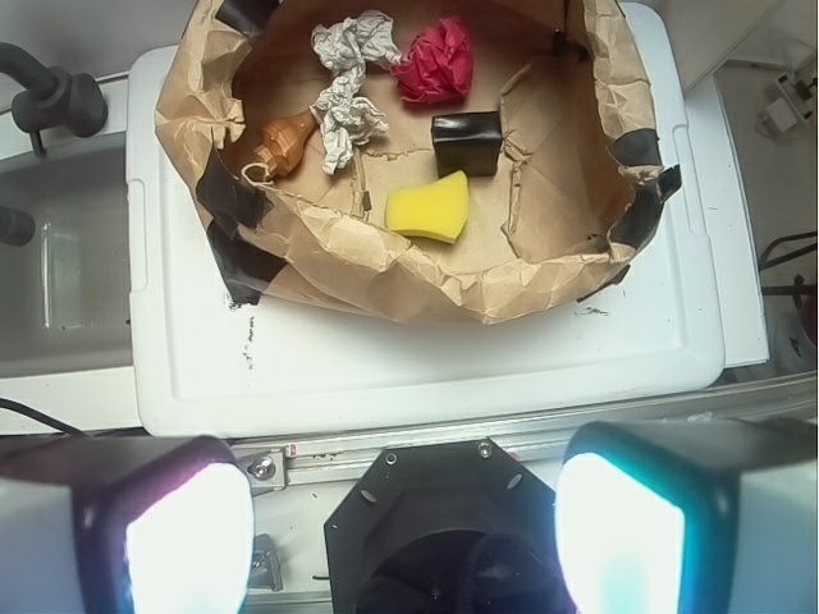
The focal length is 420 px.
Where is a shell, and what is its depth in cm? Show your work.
Position in the image: (278, 145)
Edges: (274, 119), (298, 161)
Size in the image = sqrt((298 - 274)^2 + (161 - 119)^2) = 48 px
Actual size ≈ 3.3 cm
Depth = focal length * actual size / size in the image = 420 * 3.3 / 48 = 28.9 cm
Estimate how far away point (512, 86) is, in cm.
29.6
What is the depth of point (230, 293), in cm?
28.9
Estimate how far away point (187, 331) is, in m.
0.293
